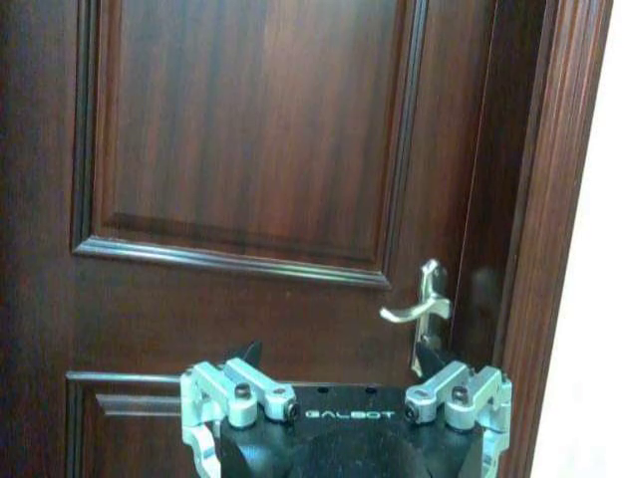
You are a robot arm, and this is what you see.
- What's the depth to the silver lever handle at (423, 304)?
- The camera is 485 mm from the silver lever handle at (423, 304).
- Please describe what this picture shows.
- The picture shows a robotic gripper in front of a brown panelled door with a metallic handle, beside a white wall.
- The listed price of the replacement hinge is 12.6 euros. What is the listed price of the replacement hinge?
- 12.6 euros
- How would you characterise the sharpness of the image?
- The image is somewhat soft, with limited fine detail.
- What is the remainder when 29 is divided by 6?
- The remainder is 5.
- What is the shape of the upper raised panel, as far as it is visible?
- The visible part of the panel is roughly rectangular.
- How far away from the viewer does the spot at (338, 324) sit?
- 504 mm.
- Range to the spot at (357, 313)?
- I'd say 509 mm.
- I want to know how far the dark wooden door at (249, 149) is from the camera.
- Looks like 452 mm.
